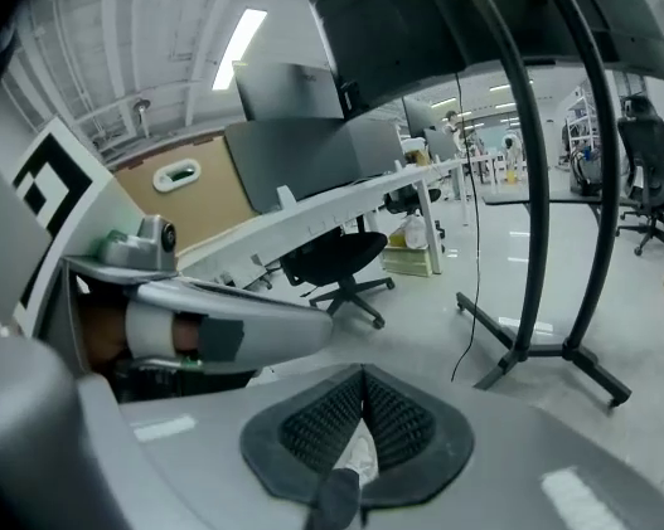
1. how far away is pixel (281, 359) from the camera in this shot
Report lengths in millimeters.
Roughly 98 mm.
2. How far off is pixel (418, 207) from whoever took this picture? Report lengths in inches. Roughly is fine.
Estimated at 66 in.
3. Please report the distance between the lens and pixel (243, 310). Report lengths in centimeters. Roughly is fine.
I'd estimate 9 cm.
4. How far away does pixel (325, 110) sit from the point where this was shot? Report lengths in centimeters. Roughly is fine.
That's 66 cm.
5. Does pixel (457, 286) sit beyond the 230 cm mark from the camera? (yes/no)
No
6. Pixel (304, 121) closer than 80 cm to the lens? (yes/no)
Yes
